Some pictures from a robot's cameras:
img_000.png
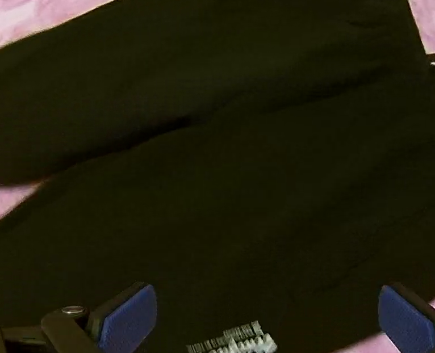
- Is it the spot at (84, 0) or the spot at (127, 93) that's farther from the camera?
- the spot at (84, 0)
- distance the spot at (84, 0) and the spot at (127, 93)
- 21.1cm
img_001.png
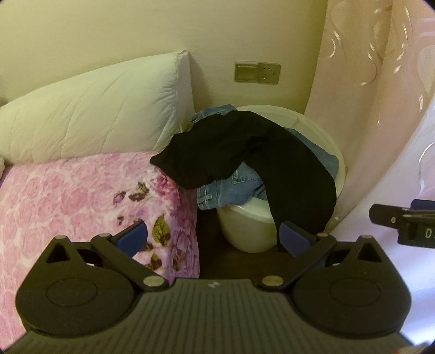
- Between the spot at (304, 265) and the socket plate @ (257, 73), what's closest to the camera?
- the spot at (304, 265)
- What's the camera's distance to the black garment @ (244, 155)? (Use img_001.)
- 50.8cm
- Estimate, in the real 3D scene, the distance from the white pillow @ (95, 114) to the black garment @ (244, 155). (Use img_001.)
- 46.0cm
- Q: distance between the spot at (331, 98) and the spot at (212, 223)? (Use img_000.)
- 16.2cm
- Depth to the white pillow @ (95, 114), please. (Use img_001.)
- 52.4cm
